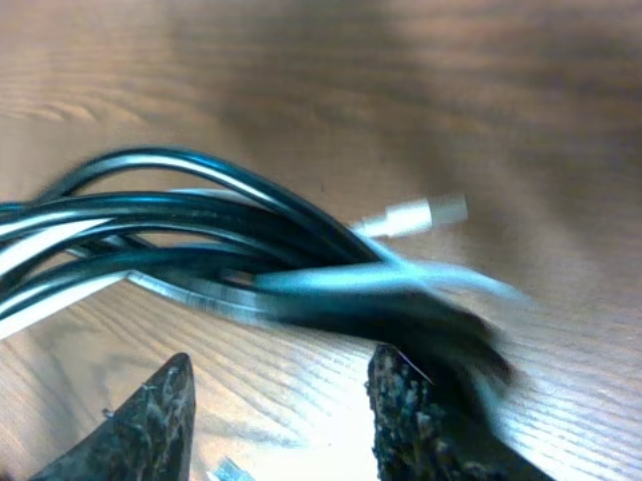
(1) How far is the point at (290, 39) from me, looking through this camera? (Unit: millimeters)
Solution: 272 millimetres.
(2) Estimate how far from the lens the point at (423, 266) is. (Unit: millimeters)
Solution: 221 millimetres.
(3) Between the point at (455, 265) and the point at (423, 266), what's the distance? (Unit: millimeters)
Solution: 15 millimetres.
(4) For this image, determine the depth of the point at (455, 265). (Unit: millimeters)
Solution: 213 millimetres.
(5) How far off is the point at (143, 421) from whoever took this picture? (Unit: millimeters)
Solution: 64 millimetres.
(6) Please tell me the depth of the point at (40, 83) as seen from the camera. (Unit: millimeters)
Solution: 437 millimetres.
(7) How far does the point at (70, 368) lie from the point of view of this shot? (Unit: millimeters)
Solution: 368 millimetres.
